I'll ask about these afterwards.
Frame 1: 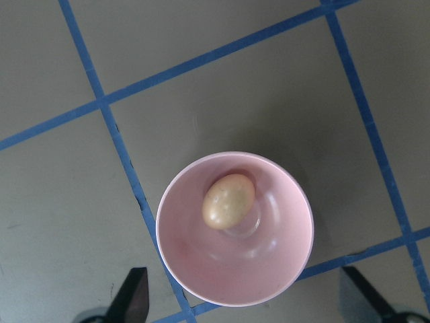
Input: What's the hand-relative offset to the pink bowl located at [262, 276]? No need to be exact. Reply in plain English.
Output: Roughly 3 cm right, 6 cm down and 12 cm forward.
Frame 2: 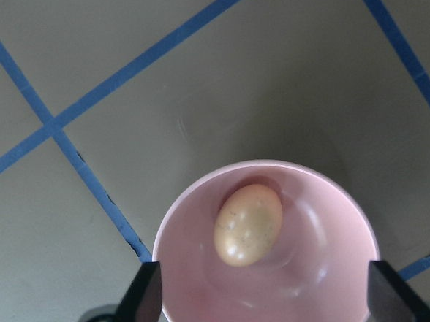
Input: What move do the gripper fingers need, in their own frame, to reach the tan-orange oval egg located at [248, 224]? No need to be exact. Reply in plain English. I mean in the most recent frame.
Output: Travel 0 cm left, 0 cm up and 6 cm forward.
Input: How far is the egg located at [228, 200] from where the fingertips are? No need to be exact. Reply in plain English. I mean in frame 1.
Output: That's about 13 cm.
